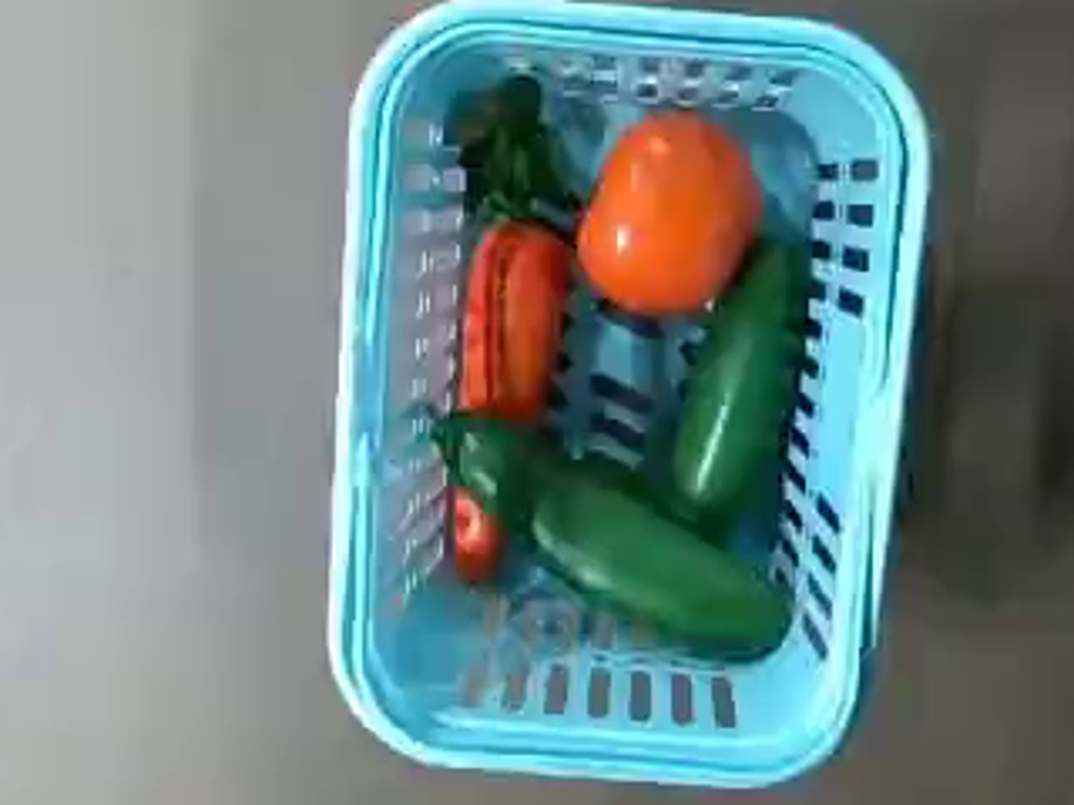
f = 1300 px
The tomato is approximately 0.068 metres in width.
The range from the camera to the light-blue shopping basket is 0.436 metres.
